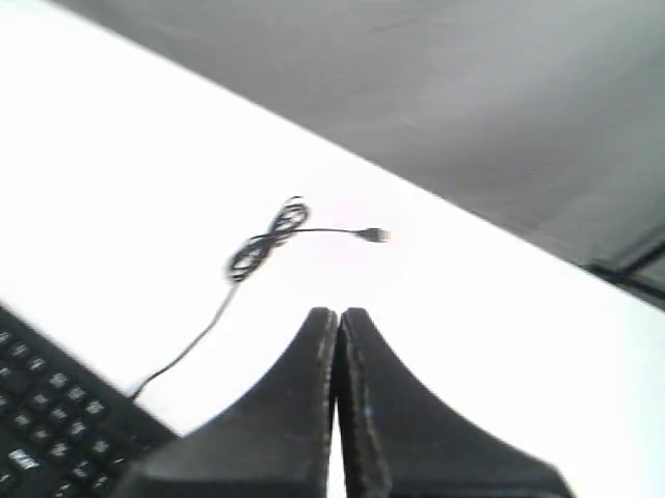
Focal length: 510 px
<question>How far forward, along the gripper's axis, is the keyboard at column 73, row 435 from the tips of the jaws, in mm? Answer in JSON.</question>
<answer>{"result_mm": 219}</answer>
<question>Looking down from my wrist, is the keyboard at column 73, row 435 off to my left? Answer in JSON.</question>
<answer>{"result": true}</answer>
